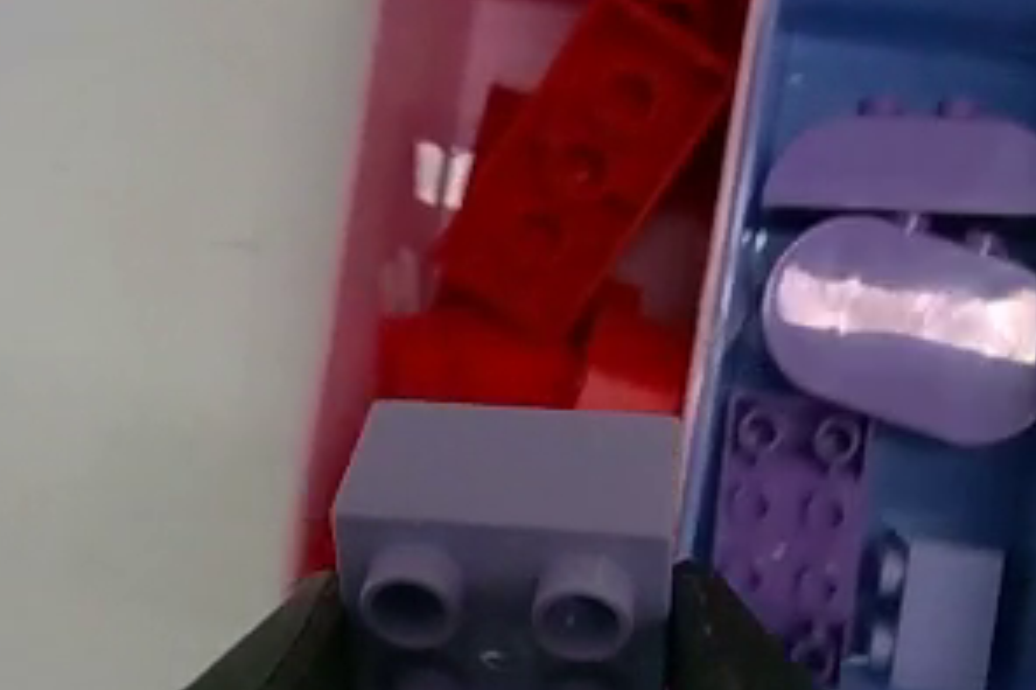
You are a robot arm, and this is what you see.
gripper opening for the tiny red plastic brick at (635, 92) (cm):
3.2
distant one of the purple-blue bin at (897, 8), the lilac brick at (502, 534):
purple-blue bin
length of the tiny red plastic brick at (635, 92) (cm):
6.6
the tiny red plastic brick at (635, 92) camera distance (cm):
27.0
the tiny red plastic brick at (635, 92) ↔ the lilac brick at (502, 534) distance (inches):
6.3
